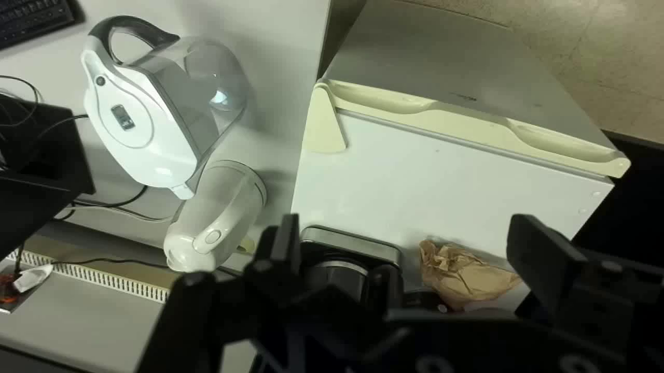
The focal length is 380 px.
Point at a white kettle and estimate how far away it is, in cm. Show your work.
Position in the image: (215, 216)
Opposite edges: (181, 271), (247, 166)
Span in the image = √((247 − 181)² + (271 − 166)²) = 124 px
Real span ≈ 25.5 cm
Distance = focal length × real span / span in the image = 380 × 25.5 / 124 = 78.1 cm
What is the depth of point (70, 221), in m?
1.138
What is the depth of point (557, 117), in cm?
59.4
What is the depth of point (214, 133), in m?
0.597
